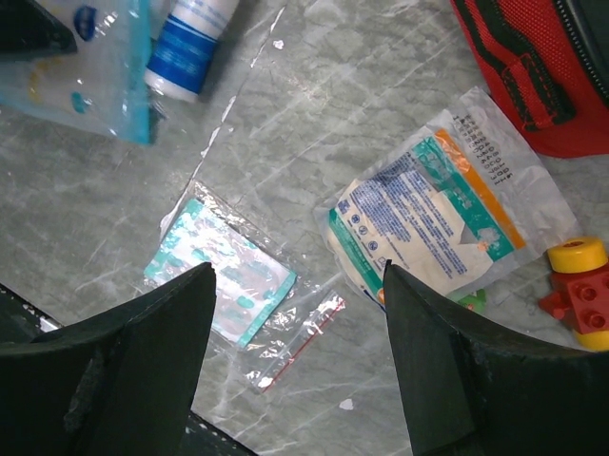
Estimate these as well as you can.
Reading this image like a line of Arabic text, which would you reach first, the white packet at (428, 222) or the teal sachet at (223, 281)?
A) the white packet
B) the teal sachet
A
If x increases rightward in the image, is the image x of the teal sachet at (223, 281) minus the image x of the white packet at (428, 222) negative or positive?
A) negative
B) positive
A
